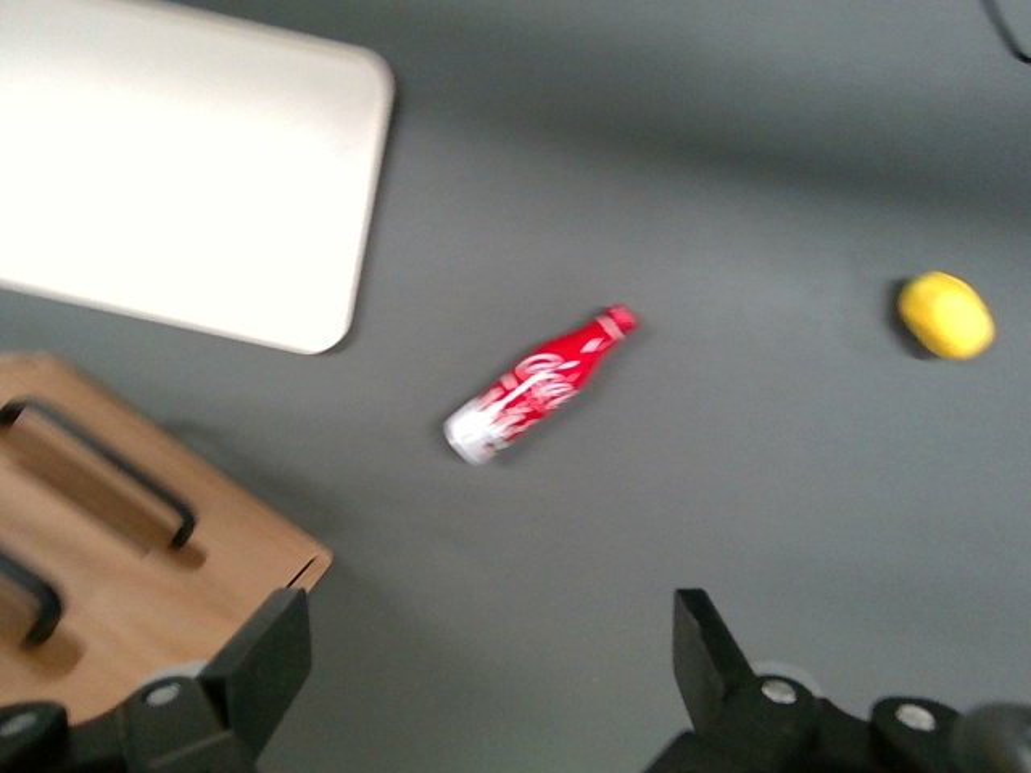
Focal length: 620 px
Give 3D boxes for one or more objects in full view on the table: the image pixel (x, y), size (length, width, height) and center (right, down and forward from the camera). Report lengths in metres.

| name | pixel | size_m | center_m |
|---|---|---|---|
| yellow lemon | [941, 310] | [0.077, 0.053, 0.058] | [0.357, -0.061, 0.524] |
| red coca-cola bottle | [554, 371] | [0.191, 0.051, 0.044] | [0.024, -0.007, 0.553] |

